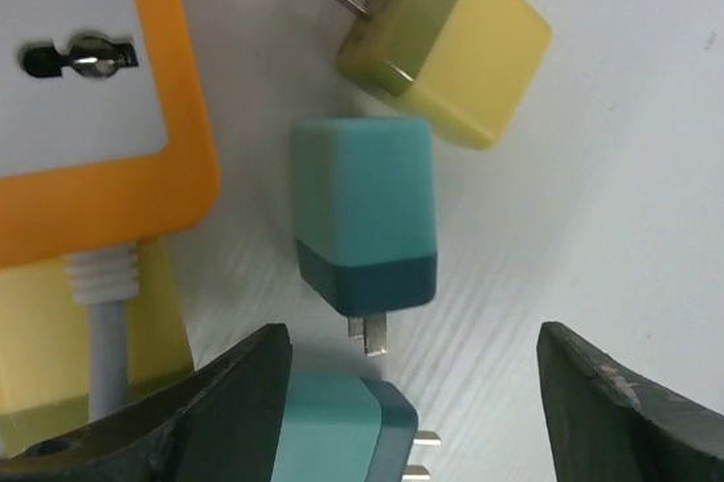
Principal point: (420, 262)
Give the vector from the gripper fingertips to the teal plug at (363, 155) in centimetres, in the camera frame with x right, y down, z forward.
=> -1.1, -4.2, -2.4
